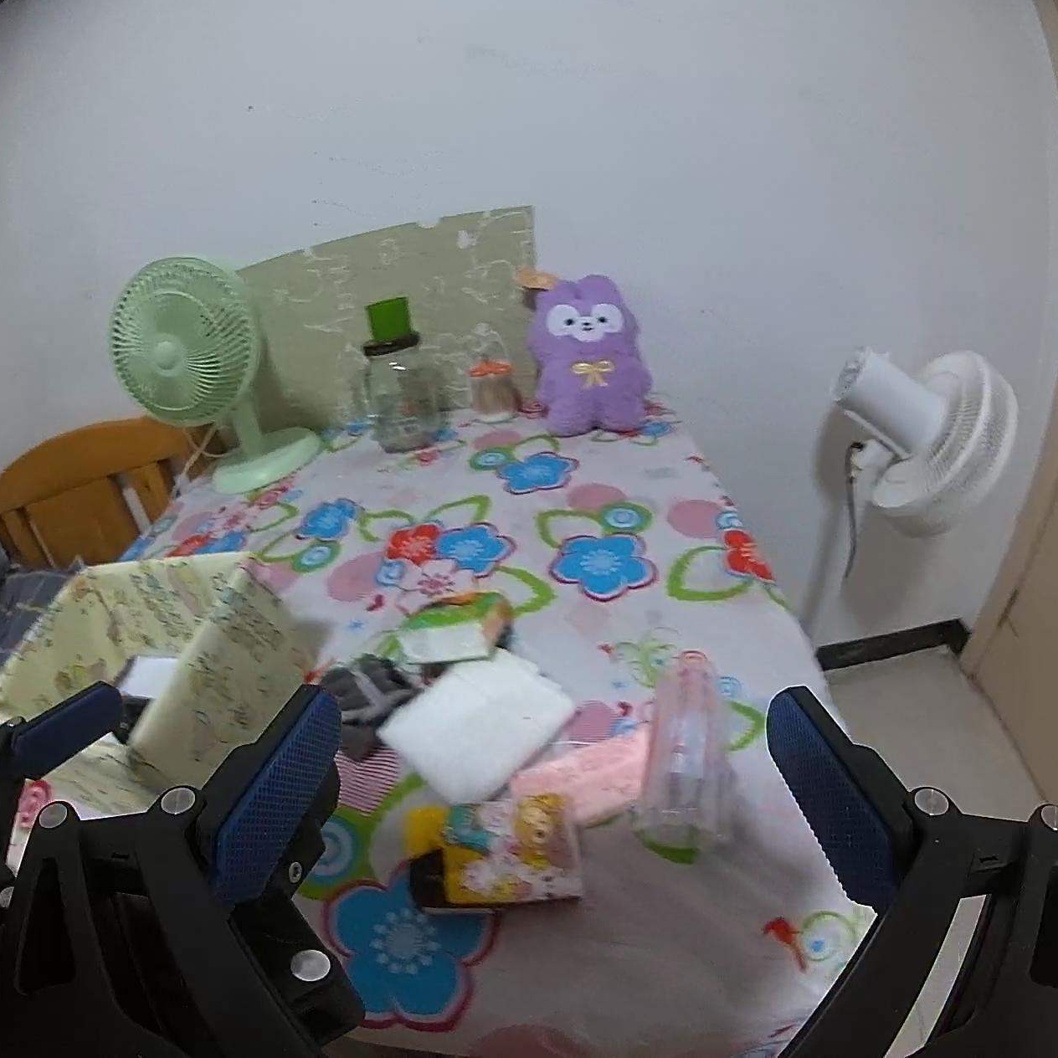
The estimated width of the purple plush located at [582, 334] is 0.125 metres.
